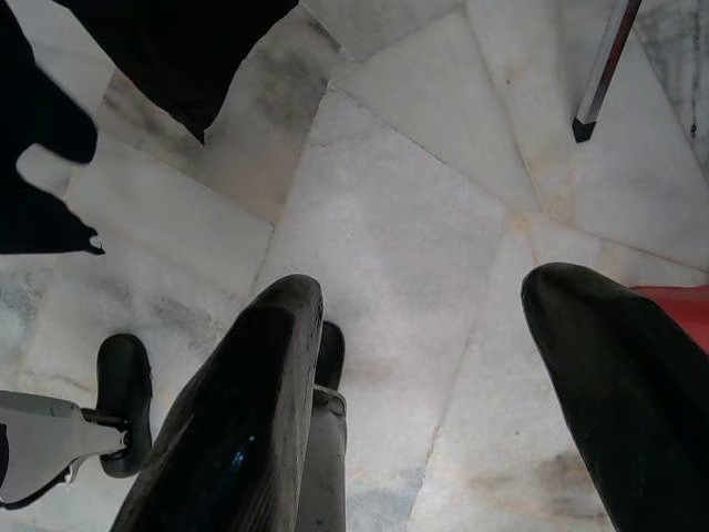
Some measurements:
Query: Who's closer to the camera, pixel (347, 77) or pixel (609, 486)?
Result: pixel (609, 486)
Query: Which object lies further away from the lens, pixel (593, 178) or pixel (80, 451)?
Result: pixel (593, 178)
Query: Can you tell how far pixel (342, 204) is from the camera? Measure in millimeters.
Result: 631
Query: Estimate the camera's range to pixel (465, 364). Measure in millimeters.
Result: 633
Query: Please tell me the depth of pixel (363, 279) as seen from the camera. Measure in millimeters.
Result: 630
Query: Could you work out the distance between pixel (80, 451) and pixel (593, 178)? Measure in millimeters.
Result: 718
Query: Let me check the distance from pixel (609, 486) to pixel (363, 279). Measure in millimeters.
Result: 561
